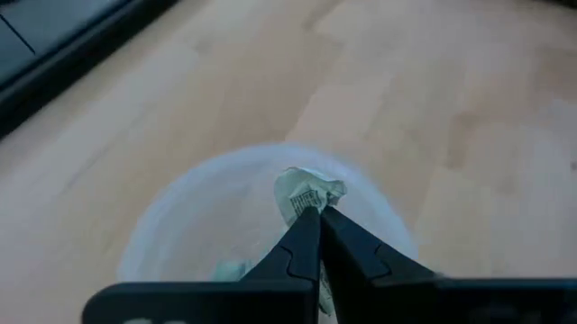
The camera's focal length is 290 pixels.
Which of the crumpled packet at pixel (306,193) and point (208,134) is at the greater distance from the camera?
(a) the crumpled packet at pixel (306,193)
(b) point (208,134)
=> b
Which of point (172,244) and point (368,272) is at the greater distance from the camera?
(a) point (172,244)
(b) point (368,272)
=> a
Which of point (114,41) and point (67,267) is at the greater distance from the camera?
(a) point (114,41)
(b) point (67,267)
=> a
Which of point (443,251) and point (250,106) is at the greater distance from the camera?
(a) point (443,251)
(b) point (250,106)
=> b
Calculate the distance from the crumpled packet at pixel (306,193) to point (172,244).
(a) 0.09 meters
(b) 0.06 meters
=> a
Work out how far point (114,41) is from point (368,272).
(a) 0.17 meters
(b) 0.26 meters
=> b
